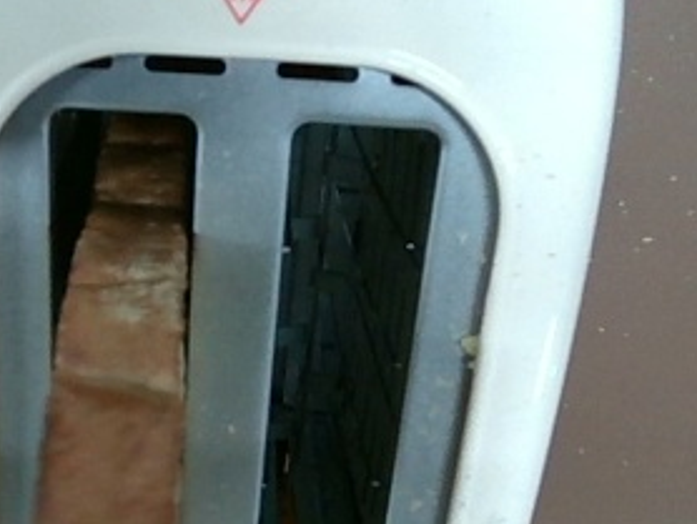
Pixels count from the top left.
Comparing how far the spot at <500, 206> and the spot at <653, 422> are from the camera, the nearer is the spot at <500, 206>.
The estimated depth of the spot at <377, 171> from the camera is 17.7 centimetres.
The distance from the camera to the spot at <199, 269> is 17.2 centimetres.
Ranking the spot at <312, 490> and the spot at <46, 319> by depth, the farther comes out as the spot at <312, 490>.
The spot at <402, 179> and the spot at <500, 206> are 1.8 centimetres apart.
In this image, the depth of the spot at <402, 179> is roughly 17.5 centimetres.
